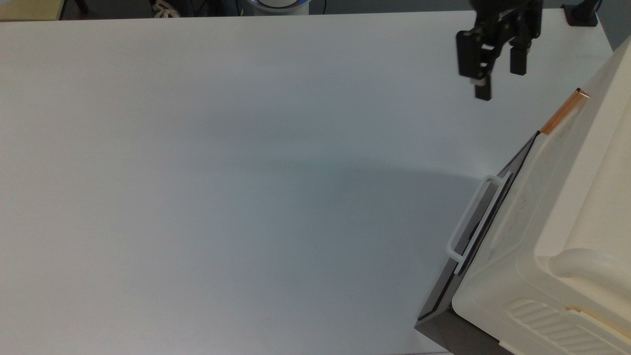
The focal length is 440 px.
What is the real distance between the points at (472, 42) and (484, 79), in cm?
6.8
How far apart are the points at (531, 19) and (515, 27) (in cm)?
4.2
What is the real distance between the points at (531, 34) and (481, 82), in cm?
10.5
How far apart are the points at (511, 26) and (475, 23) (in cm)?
5.4
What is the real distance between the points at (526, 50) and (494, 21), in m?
0.096
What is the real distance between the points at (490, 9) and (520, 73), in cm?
13.9
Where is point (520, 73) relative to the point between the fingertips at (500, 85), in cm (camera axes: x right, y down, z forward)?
3.1, -1.9, 0.7
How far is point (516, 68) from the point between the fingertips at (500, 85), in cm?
3.7
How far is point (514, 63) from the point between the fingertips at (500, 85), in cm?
3.9
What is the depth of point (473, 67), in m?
0.538
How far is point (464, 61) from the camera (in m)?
0.551
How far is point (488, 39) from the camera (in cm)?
54.1
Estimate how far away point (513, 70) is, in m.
0.618
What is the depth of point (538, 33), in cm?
58.7
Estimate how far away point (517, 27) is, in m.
0.554
